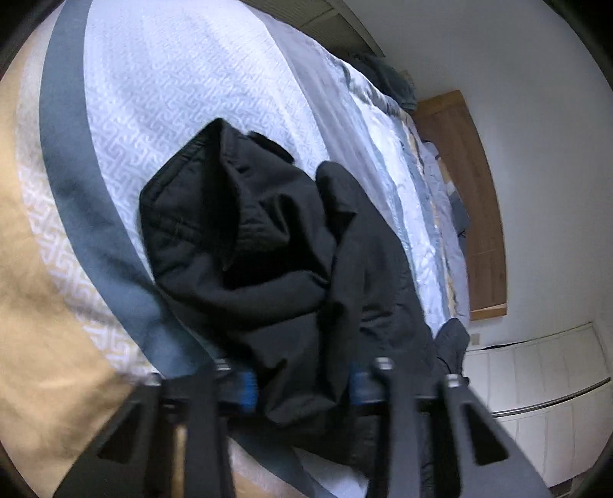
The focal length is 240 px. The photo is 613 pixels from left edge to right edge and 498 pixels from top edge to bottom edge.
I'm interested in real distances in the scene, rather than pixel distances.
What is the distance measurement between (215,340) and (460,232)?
5.410 ft

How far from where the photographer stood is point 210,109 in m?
0.10

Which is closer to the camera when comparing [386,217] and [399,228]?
[386,217]

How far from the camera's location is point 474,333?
1673mm

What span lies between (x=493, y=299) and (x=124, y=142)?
2131 millimetres

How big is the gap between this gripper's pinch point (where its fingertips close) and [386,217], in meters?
0.21

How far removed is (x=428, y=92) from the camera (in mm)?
1070

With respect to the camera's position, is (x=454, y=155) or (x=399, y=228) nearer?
(x=399, y=228)

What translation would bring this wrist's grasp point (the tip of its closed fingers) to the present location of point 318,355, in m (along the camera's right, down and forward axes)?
(0.006, 0.006, -0.038)

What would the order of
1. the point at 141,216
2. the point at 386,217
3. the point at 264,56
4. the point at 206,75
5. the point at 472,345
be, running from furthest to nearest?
the point at 472,345
the point at 386,217
the point at 264,56
the point at 206,75
the point at 141,216

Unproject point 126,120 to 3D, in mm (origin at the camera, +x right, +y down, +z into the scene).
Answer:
(-78, -60, 67)

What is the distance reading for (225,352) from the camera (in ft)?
0.30

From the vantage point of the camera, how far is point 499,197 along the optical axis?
45.22 inches

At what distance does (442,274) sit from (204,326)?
0.99 metres

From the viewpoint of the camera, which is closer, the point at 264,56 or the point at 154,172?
the point at 154,172

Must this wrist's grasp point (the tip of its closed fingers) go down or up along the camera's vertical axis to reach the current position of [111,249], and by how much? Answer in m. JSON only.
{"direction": "up", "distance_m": 0.038}

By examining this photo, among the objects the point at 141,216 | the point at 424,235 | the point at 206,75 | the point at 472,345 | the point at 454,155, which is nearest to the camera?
the point at 141,216

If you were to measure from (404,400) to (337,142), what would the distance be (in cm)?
22.9

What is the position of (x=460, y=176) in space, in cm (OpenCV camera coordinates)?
(100.1, -52.5, 121.7)

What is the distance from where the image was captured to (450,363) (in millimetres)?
424

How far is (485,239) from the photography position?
130.9 cm

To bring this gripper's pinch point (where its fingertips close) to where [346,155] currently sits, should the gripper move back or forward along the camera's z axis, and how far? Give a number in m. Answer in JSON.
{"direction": "forward", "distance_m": 0.102}

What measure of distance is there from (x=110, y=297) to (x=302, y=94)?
216mm

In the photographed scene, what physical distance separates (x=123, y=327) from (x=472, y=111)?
173.5cm

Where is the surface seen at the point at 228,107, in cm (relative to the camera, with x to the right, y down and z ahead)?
(-4.6, -8.9, 11.5)

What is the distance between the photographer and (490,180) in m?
1.13

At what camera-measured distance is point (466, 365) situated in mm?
1654
